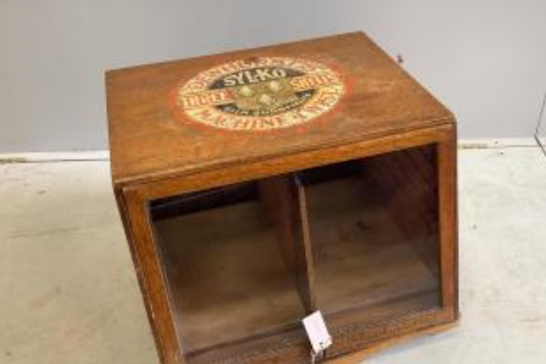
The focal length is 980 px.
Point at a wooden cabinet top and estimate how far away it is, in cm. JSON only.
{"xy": [259, 106], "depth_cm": 126.1}
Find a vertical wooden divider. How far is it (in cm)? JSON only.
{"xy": [291, 229], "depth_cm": 132.8}
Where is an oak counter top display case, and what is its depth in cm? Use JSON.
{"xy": [282, 209], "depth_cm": 134.8}
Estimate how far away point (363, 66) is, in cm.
135.6
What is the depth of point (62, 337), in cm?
143.9
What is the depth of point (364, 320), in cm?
133.8
